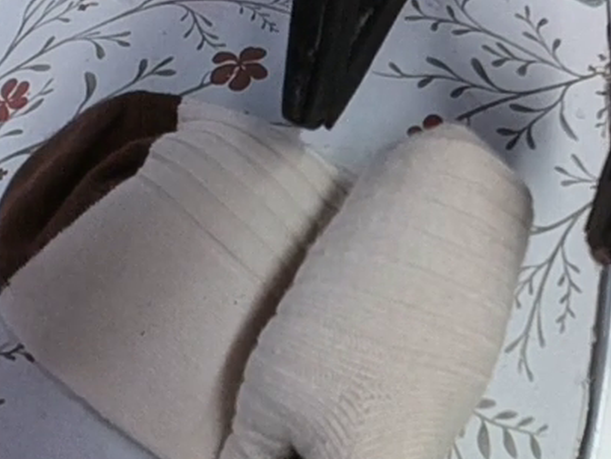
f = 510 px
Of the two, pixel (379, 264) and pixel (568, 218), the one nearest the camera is pixel (379, 264).
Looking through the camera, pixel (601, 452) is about 108 mm away.
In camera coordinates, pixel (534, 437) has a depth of 109 mm.
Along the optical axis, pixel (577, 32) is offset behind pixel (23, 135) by 37 mm.
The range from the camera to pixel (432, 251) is 83 mm.
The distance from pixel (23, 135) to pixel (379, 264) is 113 mm.
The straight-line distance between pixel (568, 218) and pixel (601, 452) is 67 mm.
